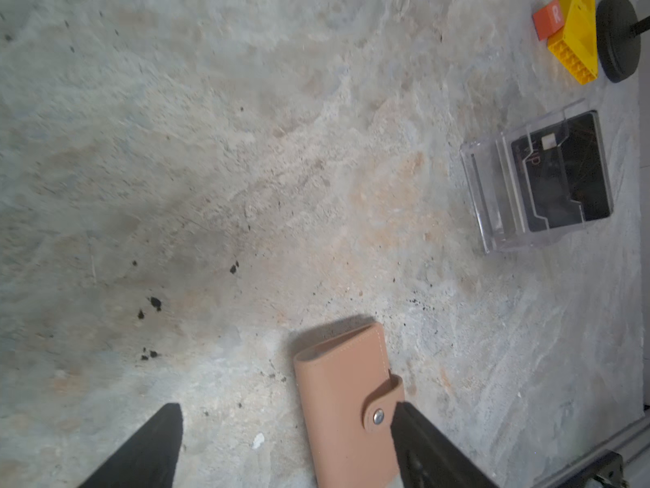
Find the depth of the spot at <211, 78>. Report lengths in inches. Just the number.
6.2
Find the depth of the credit cards located at <560, 173>. Report lengths in inches. Just the number.
11.0
Find the depth of the spot at <428, 449>. Report lengths in inches. Just the number.
2.8
Find the depth of the spot at <220, 94>. Report lengths in inches. Just the number.
6.3
Find the depth of the spot at <432, 377>. Report lengths in inches. Just the number.
9.7
Find the depth of the spot at <224, 68>. Report lengths in inches. Just the number.
6.4
Please verify whether the lens is less than 2.1 in from the spot at <3, 254>.
no
